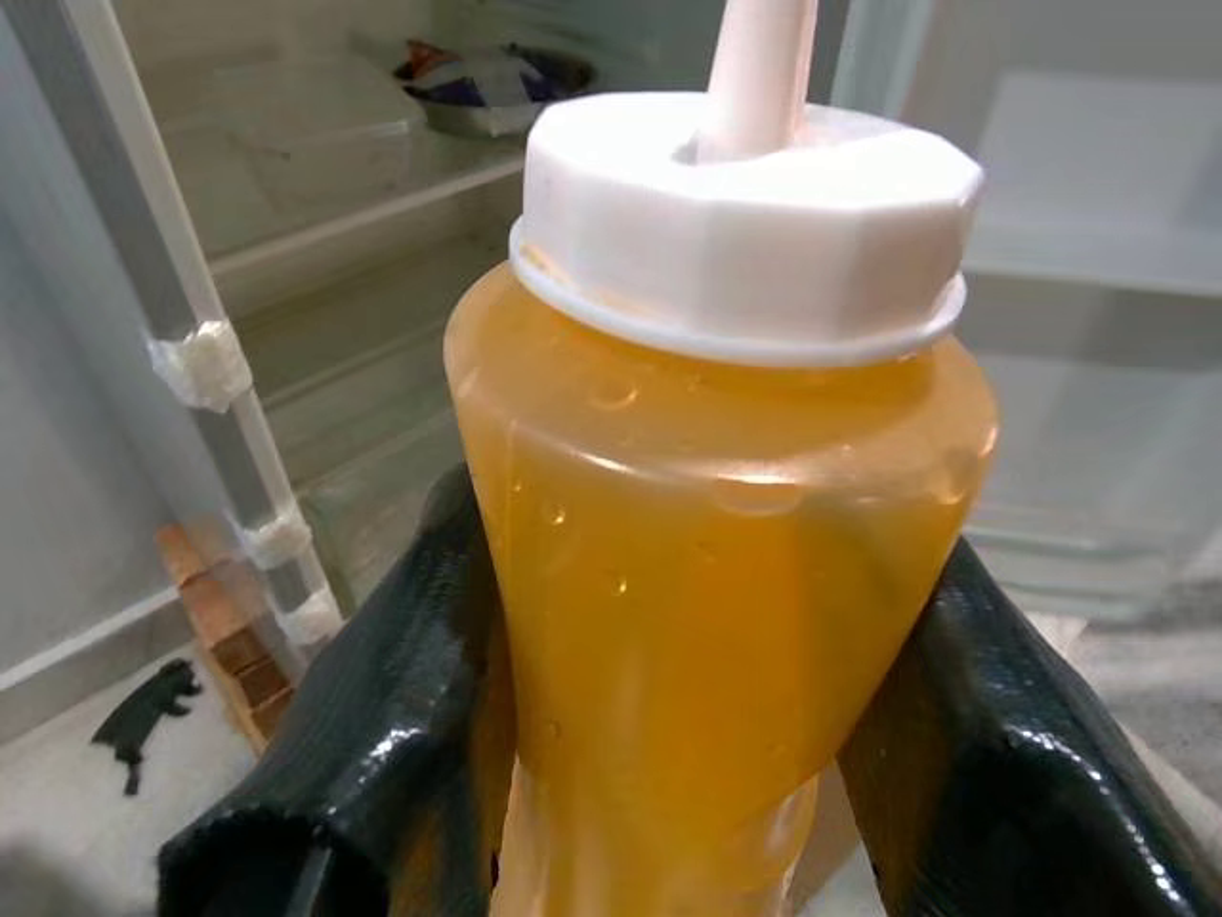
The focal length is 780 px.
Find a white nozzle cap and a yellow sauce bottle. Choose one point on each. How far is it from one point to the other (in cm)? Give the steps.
White nozzle cap: at (812, 253), depth: about 5.4 cm
Yellow sauce bottle: at (760, 535), depth: about 5.5 cm
Difference in the image plane: about 2.0 cm
Depth difference = 5.5 - 5.4 = 0.1 cm
Straight-line distance = sqrt(difference in the image plane^2 + depth difference^2) = sqrt(2.0^2 + 0.1^2) = 2.0 cm
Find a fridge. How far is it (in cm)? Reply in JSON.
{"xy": [260, 262], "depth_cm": 47.4}
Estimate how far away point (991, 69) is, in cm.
54.2
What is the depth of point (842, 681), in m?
0.065
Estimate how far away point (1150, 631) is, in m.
1.047
